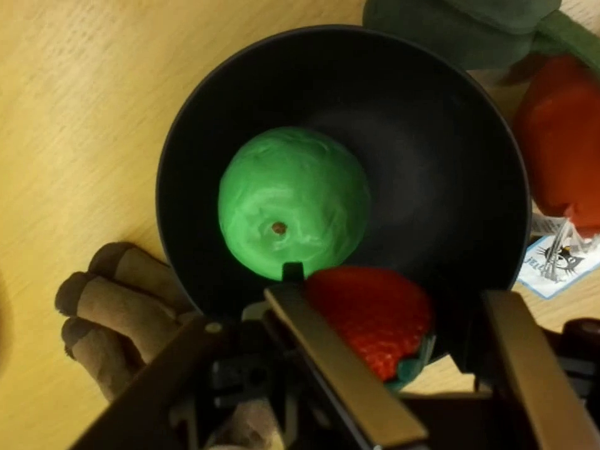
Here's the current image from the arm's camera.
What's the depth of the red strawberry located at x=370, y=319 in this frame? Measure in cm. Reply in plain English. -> The red strawberry located at x=370, y=319 has a depth from the camera of 13.4 cm.
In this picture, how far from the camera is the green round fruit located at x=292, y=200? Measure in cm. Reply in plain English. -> The green round fruit located at x=292, y=200 lies at roughly 20.6 cm from the camera.
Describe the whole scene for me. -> A black bowl sits on a light wood table with a round green toy fruit inside, and the gripper is at the bowl's lower edge next to a red strawberry-like toy. Brown plush finger-like shapes lie at the lower left. At the right are a red object with a tag and some dark green fabric.
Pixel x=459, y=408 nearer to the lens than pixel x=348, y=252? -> yes
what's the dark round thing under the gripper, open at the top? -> It's a black bowl.
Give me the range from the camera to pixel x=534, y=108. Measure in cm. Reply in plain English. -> In this image, the depth of pixel x=534, y=108 is roughly 19.4 cm.
